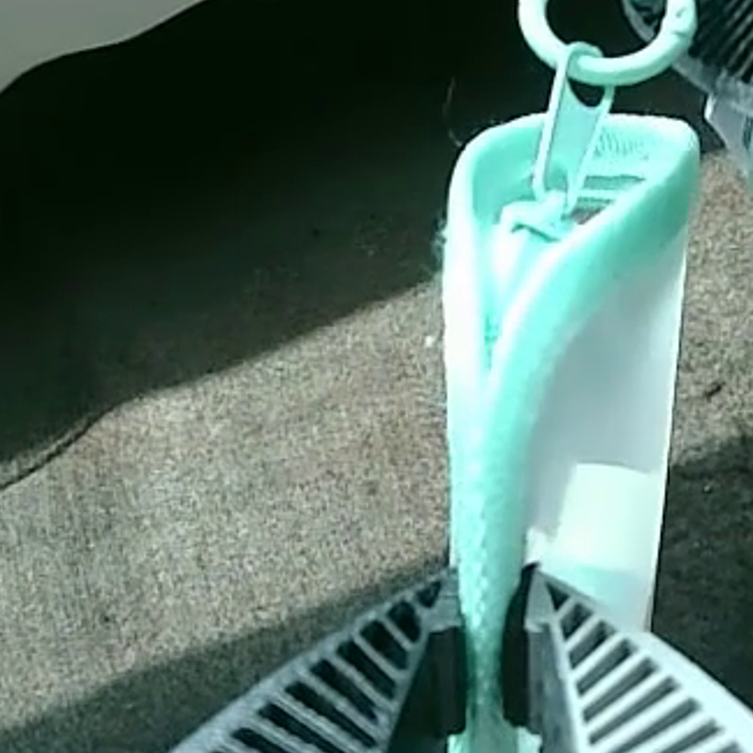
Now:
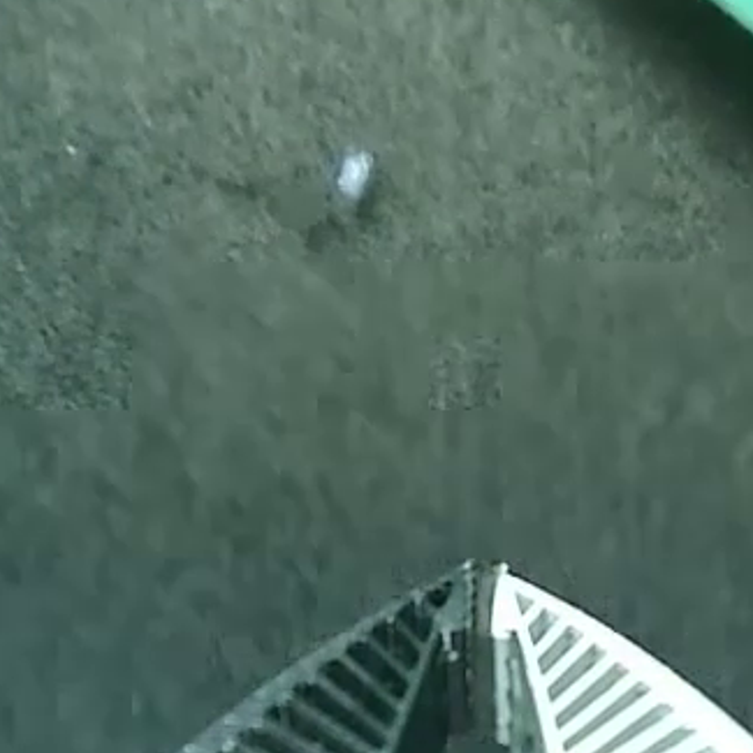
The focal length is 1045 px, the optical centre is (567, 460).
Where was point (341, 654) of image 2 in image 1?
on the gripper
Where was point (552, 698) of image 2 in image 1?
on the gripper
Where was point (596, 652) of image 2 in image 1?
on the gripper
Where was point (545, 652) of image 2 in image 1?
on the gripper
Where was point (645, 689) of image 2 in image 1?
on the gripper
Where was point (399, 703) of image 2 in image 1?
on the gripper
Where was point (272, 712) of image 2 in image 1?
on the gripper
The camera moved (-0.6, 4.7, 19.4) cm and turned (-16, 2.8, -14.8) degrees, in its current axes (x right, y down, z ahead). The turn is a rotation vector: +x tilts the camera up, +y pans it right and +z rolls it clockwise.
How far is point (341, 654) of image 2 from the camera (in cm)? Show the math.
Match in image 1: it moves with the camera, so can't triangulate
Depth by eye ≈ 11.9 cm
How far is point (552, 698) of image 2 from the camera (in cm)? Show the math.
Match in image 1: it moves with the camera, so can't triangulate
Depth by eye ≈ 11.1 cm
